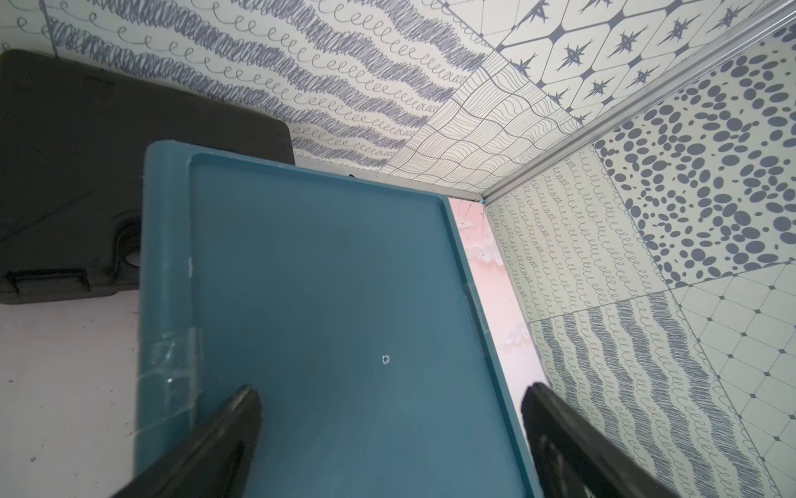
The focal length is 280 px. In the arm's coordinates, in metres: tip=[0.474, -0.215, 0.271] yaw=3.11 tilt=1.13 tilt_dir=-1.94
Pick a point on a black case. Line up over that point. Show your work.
Black case: pixel (81, 116)
Going straight down, the gripper lands at: (346, 405)
Offset right in the image ≈ -0.190 m
Offset up in the image ≈ 0.201 m
Image right, in the arm's axes = (cos(yaw), sin(yaw)) = (cos(3.11), sin(3.11)) = (-1.000, 0.032)
Image up, in the arm's axes = (-sin(yaw), cos(yaw)) = (-0.032, -1.000)
Move = offset right × image right + offset up × image up = -0.190 × (-1.000, 0.032) + 0.201 × (-0.032, -1.000) = (0.184, -0.207) m
Goal = tip + move = (0.474, -0.215) + (0.184, -0.207) = (0.658, -0.422) m
Distance to move = √(0.184² + (-0.207)²) = 0.277 m
Lined up already (within 0.02 m)? 0.277 ≥ 0.02, so no
